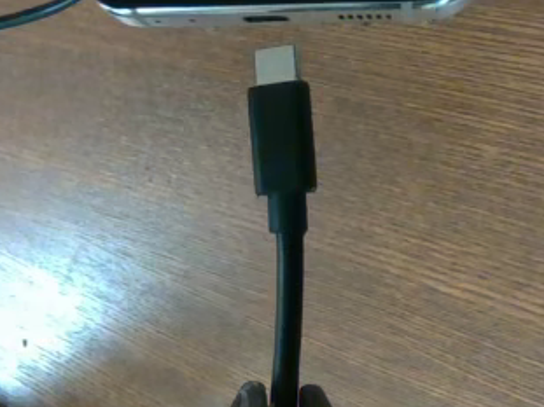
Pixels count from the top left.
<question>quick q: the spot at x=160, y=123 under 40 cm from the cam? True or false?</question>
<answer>true</answer>
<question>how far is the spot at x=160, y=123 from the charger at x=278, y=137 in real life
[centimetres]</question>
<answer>20.9</answer>
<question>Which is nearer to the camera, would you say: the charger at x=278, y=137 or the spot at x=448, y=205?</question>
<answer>charger at x=278, y=137</answer>
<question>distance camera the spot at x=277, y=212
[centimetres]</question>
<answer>9.3</answer>
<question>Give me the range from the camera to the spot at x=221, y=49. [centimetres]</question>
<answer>28.0</answer>
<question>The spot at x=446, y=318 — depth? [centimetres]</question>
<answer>22.0</answer>
